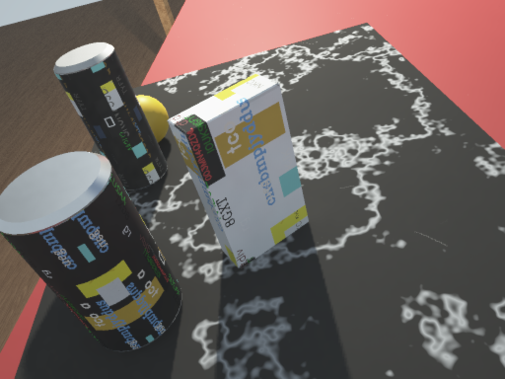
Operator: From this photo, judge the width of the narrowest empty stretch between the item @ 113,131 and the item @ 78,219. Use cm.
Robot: 11.0
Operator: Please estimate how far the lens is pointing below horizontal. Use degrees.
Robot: 39
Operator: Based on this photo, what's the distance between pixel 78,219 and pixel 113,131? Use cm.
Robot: 17.8
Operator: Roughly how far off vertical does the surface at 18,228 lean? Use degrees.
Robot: 45
